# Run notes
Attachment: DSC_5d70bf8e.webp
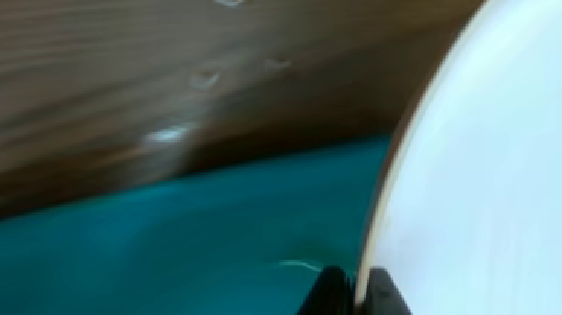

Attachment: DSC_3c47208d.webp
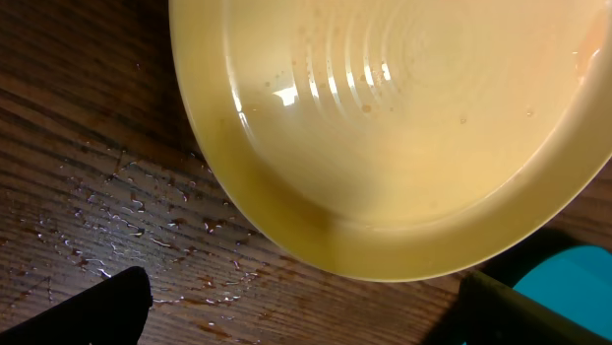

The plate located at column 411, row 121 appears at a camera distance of 13.8 centimeters.
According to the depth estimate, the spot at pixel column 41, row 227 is 12.0 centimeters from the camera.
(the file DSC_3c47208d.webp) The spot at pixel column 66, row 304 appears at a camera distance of 6.9 centimeters.
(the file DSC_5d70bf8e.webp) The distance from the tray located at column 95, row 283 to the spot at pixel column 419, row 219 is 18.6 centimeters.
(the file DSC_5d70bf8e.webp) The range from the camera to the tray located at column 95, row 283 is 24.3 centimeters.
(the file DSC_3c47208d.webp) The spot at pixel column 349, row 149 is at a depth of 13.5 centimeters.
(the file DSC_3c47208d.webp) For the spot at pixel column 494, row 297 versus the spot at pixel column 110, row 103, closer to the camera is the spot at pixel column 494, row 297.
